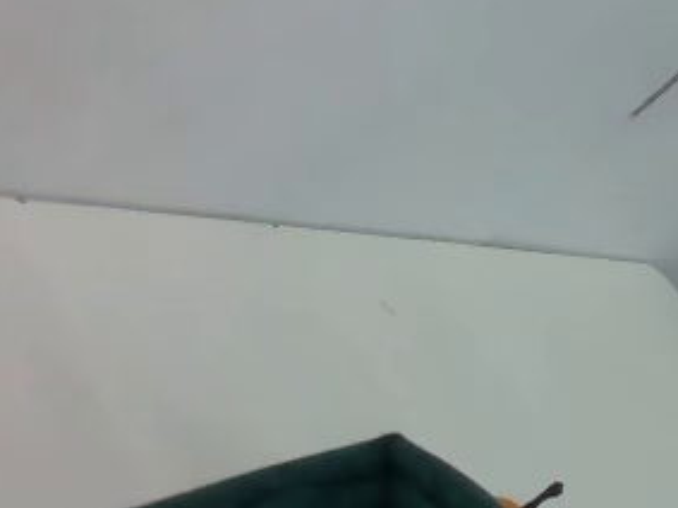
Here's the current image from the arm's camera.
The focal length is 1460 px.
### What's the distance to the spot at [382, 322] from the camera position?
~63.9 cm

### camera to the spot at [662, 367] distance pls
~81.6 cm

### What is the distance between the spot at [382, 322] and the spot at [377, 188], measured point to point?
~5.9 cm

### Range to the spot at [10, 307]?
~48.6 cm

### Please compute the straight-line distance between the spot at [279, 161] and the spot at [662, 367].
~32.8 cm

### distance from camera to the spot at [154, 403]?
~50.2 cm

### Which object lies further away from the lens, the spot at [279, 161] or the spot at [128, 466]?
the spot at [279, 161]

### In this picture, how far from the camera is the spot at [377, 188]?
~64.1 cm

